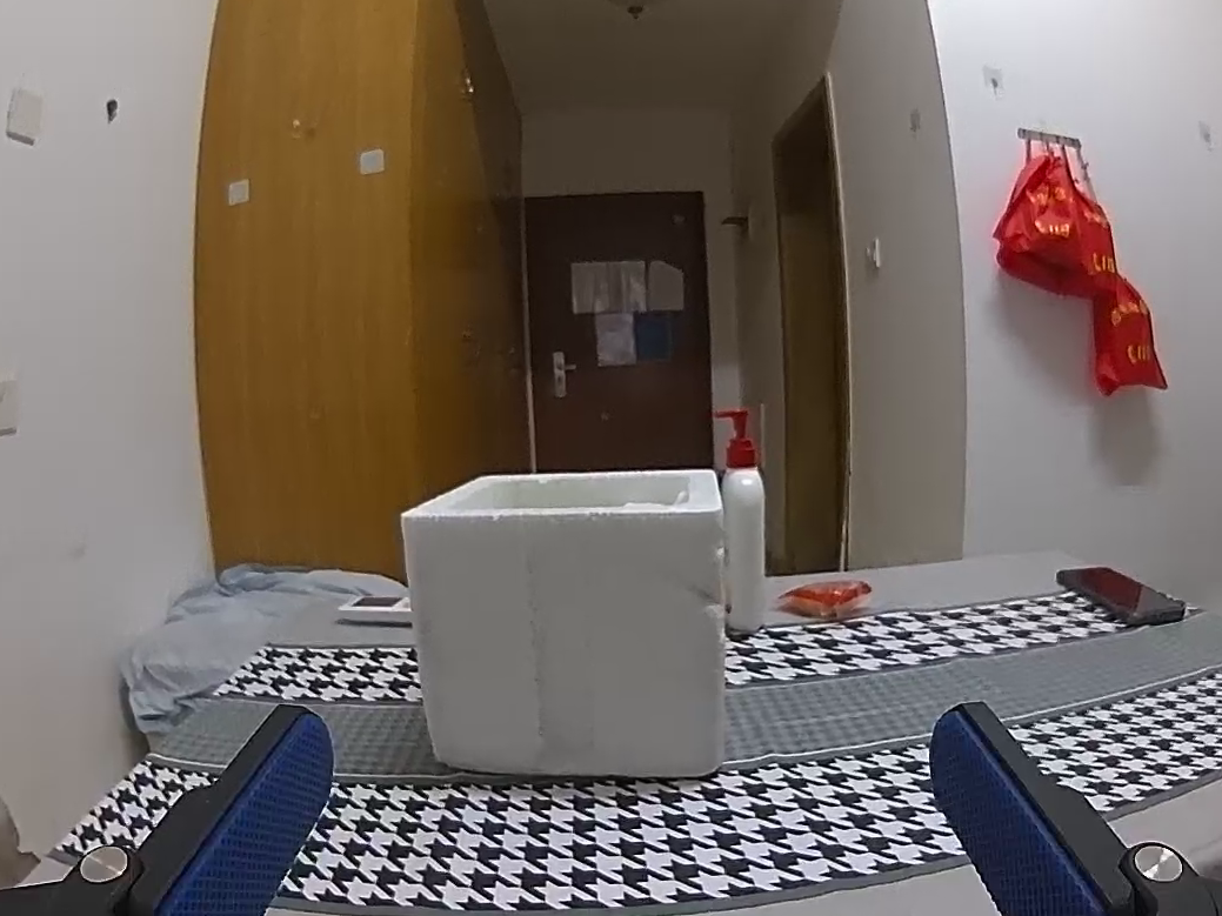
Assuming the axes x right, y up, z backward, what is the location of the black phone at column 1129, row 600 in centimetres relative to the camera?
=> (49.6, -10.2, -59.0)
